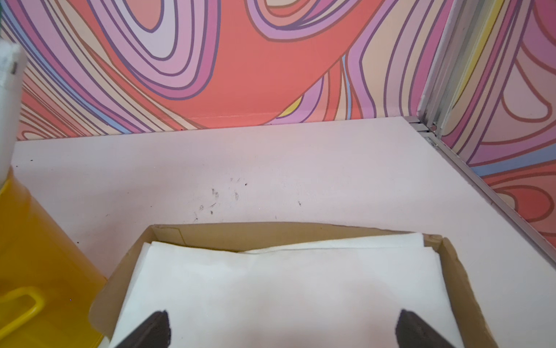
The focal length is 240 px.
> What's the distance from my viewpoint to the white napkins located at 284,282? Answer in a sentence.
Judging by eye, the white napkins located at 284,282 are 157 mm from the camera.
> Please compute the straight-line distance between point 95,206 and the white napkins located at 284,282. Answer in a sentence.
Measured point to point, point 95,206 and the white napkins located at 284,282 are 255 mm apart.
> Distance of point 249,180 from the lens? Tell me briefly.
Point 249,180 is at a depth of 313 mm.
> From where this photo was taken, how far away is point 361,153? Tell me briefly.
The camera's distance to point 361,153 comes out to 347 mm.
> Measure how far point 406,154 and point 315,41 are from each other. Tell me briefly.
The Euclidean distance from point 406,154 to point 315,41 measures 215 mm.
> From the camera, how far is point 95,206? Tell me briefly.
The distance between the lens and point 95,206 is 286 mm.
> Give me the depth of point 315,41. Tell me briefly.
Point 315,41 sits 394 mm from the camera.
